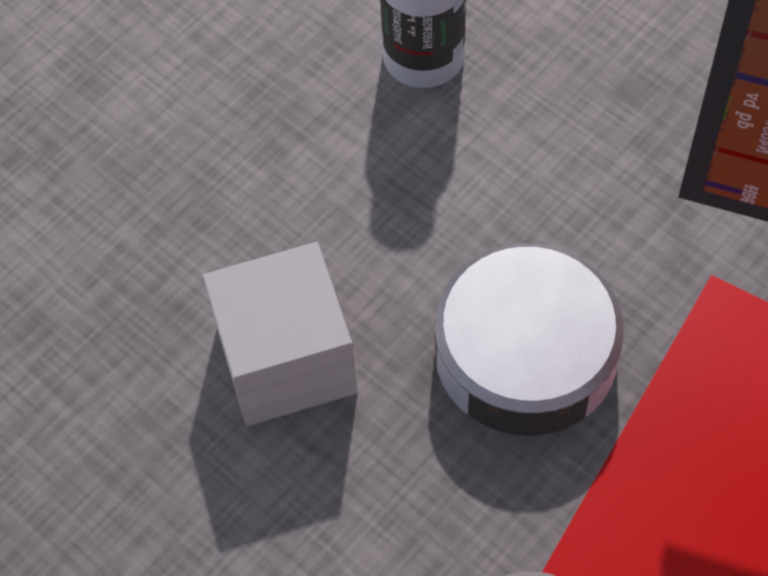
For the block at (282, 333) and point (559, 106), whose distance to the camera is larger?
point (559, 106)
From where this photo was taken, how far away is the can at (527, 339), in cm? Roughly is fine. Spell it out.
seventy-one centimetres
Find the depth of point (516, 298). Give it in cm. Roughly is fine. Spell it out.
seventy-two centimetres
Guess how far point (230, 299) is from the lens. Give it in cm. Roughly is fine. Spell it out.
seventy-one centimetres
